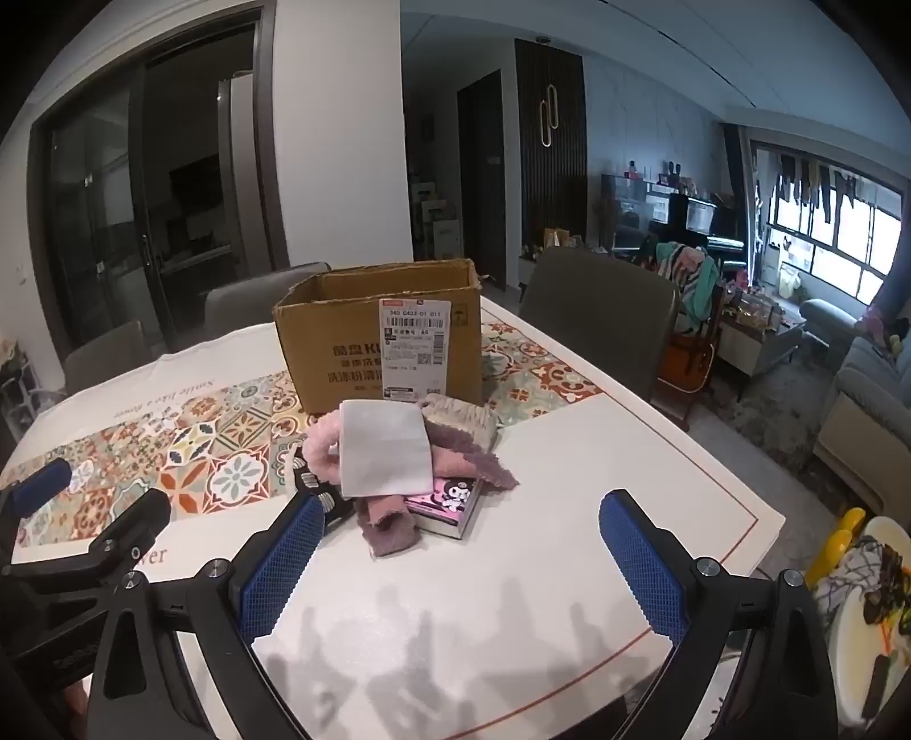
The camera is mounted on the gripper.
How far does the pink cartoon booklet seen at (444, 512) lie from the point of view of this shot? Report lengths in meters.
0.267
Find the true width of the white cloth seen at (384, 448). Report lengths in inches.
3.0
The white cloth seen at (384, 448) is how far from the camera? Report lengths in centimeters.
27.5
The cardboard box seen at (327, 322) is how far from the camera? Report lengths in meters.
0.351
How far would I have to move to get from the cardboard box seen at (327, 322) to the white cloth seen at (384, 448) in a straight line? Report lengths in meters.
0.163
